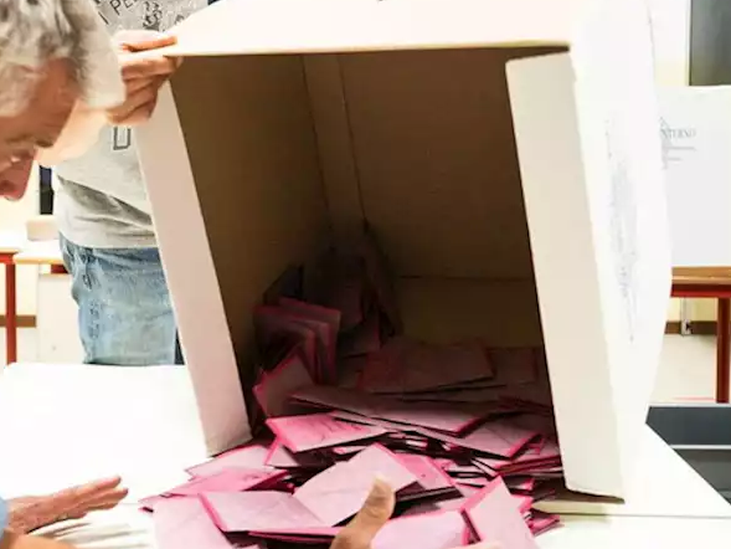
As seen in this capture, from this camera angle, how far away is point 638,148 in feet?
3.58

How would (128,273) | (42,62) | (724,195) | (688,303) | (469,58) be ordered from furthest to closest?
(688,303)
(724,195)
(128,273)
(469,58)
(42,62)

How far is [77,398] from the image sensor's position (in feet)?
3.78

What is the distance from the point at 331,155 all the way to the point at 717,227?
1.57 metres

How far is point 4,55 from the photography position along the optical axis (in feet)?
1.88

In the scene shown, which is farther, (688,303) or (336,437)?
(688,303)

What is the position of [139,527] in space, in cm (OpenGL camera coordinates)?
(-19, -21, -83)

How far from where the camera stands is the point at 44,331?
3.44m

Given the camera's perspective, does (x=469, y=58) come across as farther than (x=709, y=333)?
No

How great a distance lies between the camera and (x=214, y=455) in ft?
3.19

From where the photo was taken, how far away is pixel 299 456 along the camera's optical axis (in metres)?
0.88

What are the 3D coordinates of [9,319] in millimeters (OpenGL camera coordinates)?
(-1170, -152, -3184)

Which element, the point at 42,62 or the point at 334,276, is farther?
the point at 334,276

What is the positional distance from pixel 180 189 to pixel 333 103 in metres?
0.45

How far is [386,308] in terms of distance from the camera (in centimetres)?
122

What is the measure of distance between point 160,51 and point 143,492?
1.29ft

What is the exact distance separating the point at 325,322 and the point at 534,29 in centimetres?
44

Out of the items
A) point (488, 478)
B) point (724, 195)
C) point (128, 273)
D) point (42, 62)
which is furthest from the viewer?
point (724, 195)

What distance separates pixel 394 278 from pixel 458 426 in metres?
0.44

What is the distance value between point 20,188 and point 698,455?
1.13 m

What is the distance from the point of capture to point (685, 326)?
477 cm

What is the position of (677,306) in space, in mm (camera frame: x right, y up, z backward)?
(1387, -129, -4700)

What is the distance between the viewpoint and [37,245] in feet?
10.6
